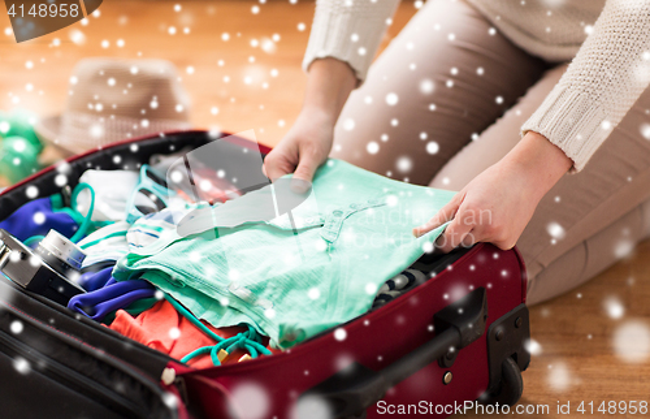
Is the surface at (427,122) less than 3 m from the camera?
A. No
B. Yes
B
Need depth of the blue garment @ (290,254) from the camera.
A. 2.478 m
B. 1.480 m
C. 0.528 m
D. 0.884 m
D
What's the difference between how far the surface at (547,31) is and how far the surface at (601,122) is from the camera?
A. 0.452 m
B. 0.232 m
B
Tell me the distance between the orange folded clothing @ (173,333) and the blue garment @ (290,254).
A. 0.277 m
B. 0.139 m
B
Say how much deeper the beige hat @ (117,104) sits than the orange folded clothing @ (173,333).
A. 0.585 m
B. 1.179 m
A
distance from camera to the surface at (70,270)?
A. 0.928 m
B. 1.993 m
A
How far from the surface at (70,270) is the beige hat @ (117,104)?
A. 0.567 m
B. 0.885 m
A
